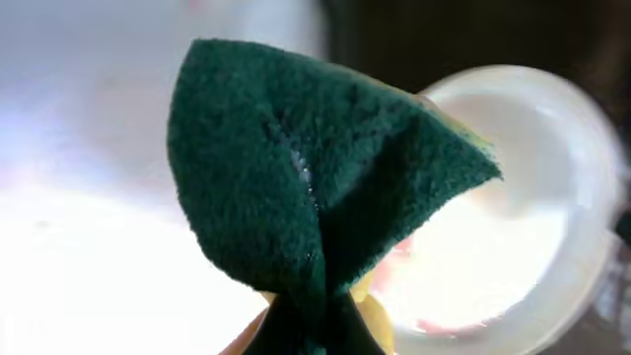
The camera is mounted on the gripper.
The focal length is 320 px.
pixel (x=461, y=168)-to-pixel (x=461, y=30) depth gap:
108 mm
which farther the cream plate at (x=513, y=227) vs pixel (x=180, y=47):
the cream plate at (x=513, y=227)
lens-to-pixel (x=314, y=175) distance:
86 mm
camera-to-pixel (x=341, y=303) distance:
73 mm
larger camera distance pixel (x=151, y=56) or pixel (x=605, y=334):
pixel (x=605, y=334)
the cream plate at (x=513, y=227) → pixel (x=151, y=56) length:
240 mm
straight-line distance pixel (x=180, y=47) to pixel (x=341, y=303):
135 mm
